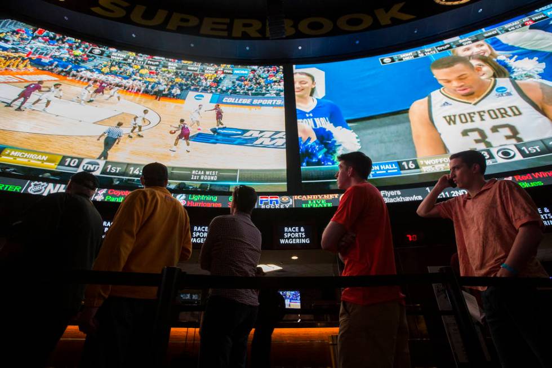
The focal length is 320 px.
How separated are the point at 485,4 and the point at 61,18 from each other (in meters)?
9.11

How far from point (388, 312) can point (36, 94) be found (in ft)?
21.6

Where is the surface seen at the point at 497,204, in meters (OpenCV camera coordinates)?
(1.11, 0.10, 1.59)

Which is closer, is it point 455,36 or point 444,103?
point 444,103

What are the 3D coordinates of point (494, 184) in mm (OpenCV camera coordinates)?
(1159, 3, 1677)

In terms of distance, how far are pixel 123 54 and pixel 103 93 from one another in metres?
1.62

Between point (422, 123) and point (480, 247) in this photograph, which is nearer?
point (480, 247)

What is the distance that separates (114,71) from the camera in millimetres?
6555

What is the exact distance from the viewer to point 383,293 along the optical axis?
1.19 m

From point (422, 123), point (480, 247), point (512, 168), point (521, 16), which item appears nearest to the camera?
point (480, 247)

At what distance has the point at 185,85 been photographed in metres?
6.71

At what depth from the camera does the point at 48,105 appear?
17.8 feet

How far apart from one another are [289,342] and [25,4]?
8266mm

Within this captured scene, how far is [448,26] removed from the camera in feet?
23.7

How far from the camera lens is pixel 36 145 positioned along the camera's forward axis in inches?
189

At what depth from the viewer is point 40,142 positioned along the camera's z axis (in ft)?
16.0

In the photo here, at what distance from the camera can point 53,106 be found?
5430 millimetres

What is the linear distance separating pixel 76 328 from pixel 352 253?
127 inches

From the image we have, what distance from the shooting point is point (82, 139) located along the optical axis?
204 inches

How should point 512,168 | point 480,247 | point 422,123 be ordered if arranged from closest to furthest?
point 480,247 → point 512,168 → point 422,123

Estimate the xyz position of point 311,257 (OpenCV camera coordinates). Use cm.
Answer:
(73, 152, 650)

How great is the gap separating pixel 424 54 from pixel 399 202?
13.0ft
